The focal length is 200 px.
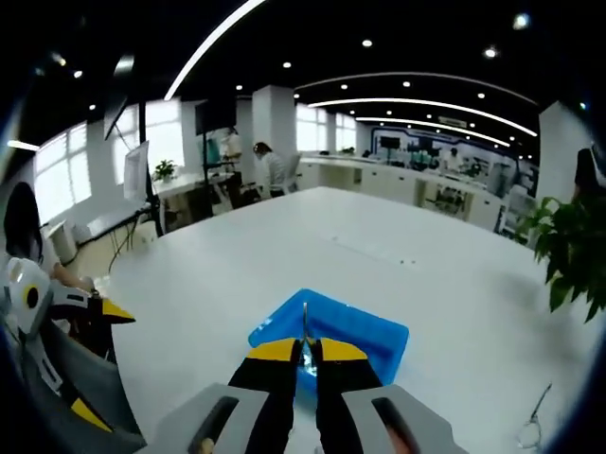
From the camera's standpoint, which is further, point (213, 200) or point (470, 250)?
point (213, 200)

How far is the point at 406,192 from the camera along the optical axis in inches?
88.50

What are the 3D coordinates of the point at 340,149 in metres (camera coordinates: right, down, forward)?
(1.091, -2.880, 5.612)

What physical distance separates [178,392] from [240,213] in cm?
69.3

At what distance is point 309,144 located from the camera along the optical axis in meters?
5.280

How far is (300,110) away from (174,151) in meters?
3.496

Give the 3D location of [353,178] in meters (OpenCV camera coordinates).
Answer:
(0.980, -1.314, 3.797)

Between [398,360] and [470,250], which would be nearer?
[398,360]

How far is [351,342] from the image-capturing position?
256mm

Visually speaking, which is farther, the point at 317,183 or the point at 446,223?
the point at 317,183

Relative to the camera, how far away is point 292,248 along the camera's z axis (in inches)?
20.19

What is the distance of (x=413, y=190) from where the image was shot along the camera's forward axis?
218.0cm

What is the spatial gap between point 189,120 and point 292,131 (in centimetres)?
230.1

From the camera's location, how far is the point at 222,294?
35.1 cm

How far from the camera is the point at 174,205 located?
8.340ft

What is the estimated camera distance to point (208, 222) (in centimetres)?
69.1

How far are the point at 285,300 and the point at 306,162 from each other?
10.470ft

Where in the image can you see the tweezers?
[306, 321]
